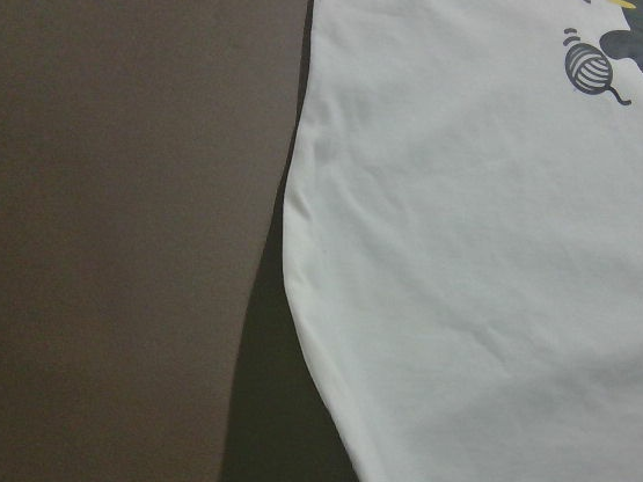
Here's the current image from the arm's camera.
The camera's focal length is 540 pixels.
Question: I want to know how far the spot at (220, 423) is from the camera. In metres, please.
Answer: 0.208 metres.

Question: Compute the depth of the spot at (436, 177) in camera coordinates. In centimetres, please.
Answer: Depth: 25.9 centimetres.

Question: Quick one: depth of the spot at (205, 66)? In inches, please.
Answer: It's roughly 9.6 inches from the lens.

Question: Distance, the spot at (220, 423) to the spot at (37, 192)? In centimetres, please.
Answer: Best guess: 11.4 centimetres.

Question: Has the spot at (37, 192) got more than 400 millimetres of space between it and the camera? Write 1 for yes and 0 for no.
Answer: 0

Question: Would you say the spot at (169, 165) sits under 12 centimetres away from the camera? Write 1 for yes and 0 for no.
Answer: 0

